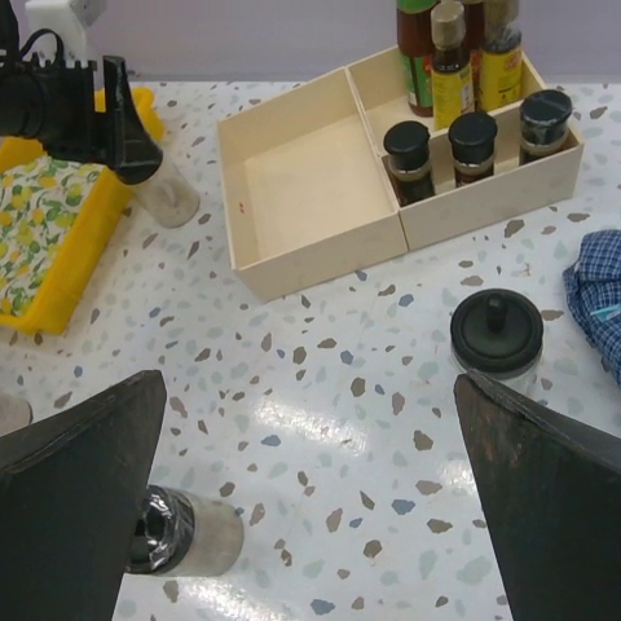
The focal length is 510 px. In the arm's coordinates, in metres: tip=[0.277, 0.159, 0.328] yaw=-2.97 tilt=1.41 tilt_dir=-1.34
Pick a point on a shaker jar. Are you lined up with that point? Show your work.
Shaker jar: at (498, 324)
Where the gripper would land if lowered vertically: (437, 524)
Offset right in the image ~ 0.067 m
Offset up in the image ~ 0.106 m
Image right, in the arm's axes = (cos(yaw), sin(yaw)) = (cos(-2.97), sin(-2.97)) = (-0.985, -0.171)
Image up, in the arm's axes = (-sin(yaw), cos(yaw)) = (0.171, -0.985)
Move = offset right * image right + offset up * image up = 0.067 * (-0.985, -0.171) + 0.106 * (0.171, -0.985) = (-0.048, -0.116) m
Target = tip + move = (0.277, 0.159) + (-0.048, -0.116) = (0.229, 0.043) m
Distance to move = sqrt((-0.048)**2 + (-0.116)**2) = 0.126 m
Lined up (within 0.02 m)? 0.126 >= 0.02, so no
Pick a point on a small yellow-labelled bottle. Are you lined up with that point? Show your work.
Small yellow-labelled bottle: at (452, 84)
Where the gripper would land if lowered vertically: (437, 524)
Offset right in the image ~ 0.070 m
Offset up in the image ~ 0.378 m
Image right, in the arm's axes = (cos(yaw), sin(yaw)) = (cos(-2.97), sin(-2.97)) = (-0.985, -0.171)
Image up, in the arm's axes = (-sin(yaw), cos(yaw)) = (0.171, -0.985)
Move = offset right * image right + offset up * image up = 0.070 * (-0.985, -0.171) + 0.378 * (0.171, -0.985) = (-0.004, -0.384) m
Target = tip + move = (0.277, 0.159) + (-0.004, -0.384) = (0.273, -0.225) m
Distance to move = sqrt((-0.004)**2 + (-0.384)**2) = 0.384 m
Lined up (within 0.02 m)? 0.384 >= 0.02, so no
